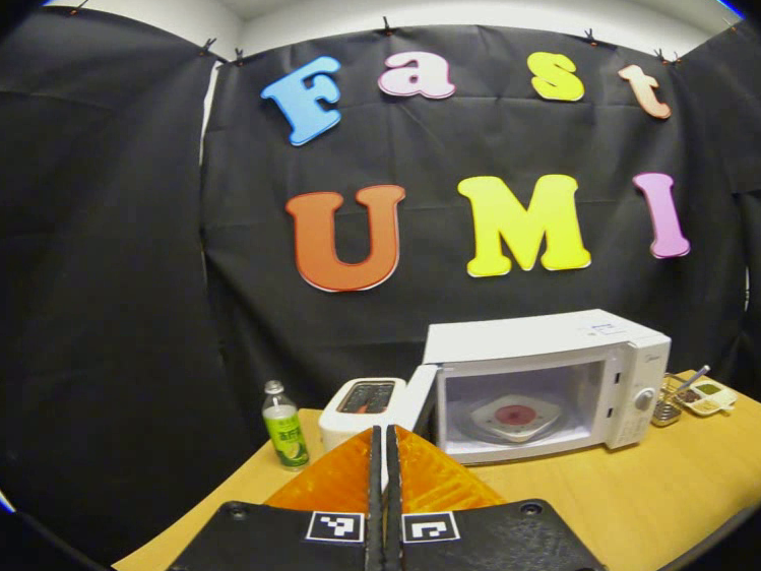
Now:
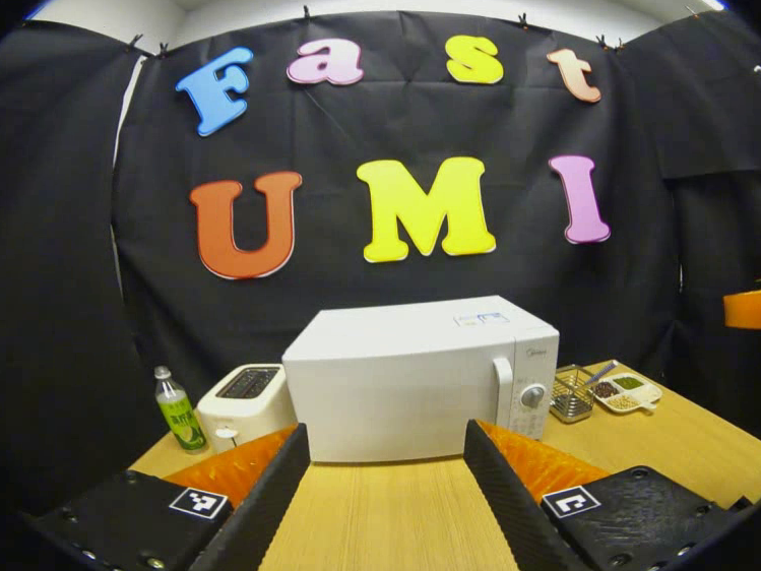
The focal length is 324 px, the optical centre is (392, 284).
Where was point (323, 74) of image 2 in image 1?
[416, 87]
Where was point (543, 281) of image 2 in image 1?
[631, 296]
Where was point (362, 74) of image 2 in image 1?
[453, 89]
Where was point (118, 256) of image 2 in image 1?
[206, 265]
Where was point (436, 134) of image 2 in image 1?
[529, 151]
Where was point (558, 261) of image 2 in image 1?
[644, 276]
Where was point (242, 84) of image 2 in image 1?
[333, 94]
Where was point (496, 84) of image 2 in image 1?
[578, 102]
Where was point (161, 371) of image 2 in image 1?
[272, 385]
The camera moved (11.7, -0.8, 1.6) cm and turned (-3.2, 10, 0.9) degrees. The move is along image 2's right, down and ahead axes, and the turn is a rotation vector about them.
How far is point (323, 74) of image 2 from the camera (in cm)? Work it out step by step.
In image 1: (416, 87)
Lens distortion: too large to triangulate
Estimated depth ≈ 72.6 cm
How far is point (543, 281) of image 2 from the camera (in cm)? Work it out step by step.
In image 1: (631, 296)
Lens distortion: too large to triangulate
Estimated depth ≈ 79.1 cm
